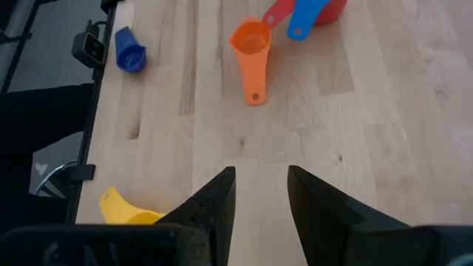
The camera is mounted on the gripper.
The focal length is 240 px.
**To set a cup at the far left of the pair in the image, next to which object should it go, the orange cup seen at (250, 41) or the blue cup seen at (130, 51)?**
The blue cup.

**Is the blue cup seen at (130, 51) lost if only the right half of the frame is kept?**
Yes.

